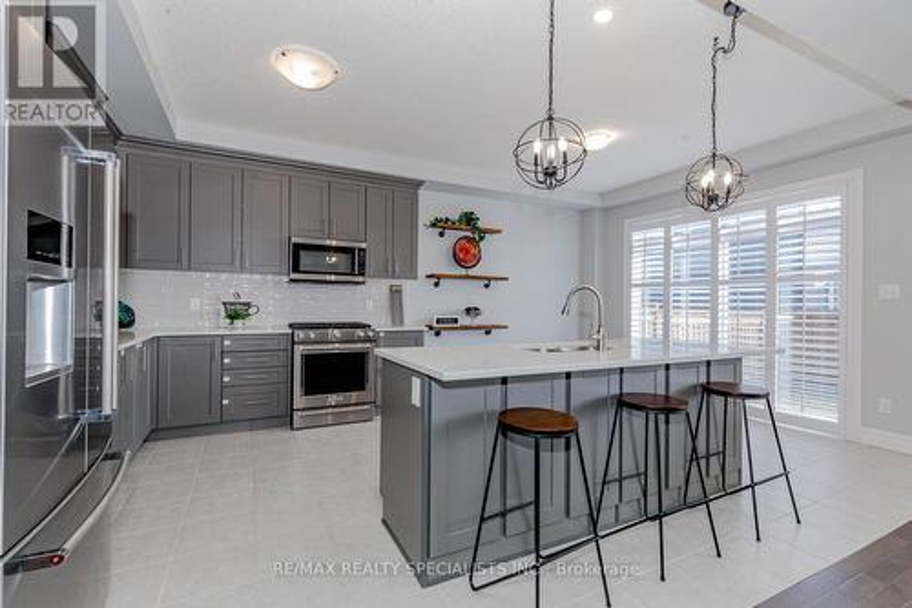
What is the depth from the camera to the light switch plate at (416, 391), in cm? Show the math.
Edge pixels: (416, 377), (415, 407)
True span parallel to the image plane ~ 13.6 cm
Apparent span = sqrt((416 - 415)**2 + (407 - 377)**2) = 30 px
Focal length ~ 430 px
Distance = focal length * true span / apparent span = 430 * 13.6 / 30 = 194.9 cm
